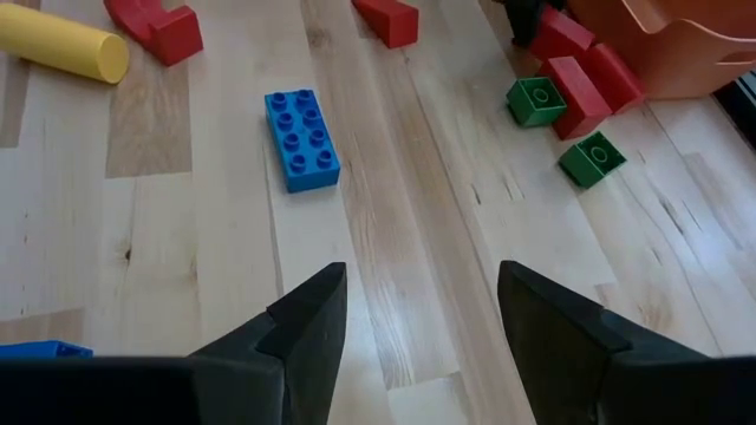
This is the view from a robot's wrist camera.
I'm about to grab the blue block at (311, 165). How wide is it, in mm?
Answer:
32
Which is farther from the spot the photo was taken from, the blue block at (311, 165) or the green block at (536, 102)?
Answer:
green block
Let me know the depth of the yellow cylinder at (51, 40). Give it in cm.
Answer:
22.0
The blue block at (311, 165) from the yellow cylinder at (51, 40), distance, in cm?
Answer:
16.7
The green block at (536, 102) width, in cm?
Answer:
4.0
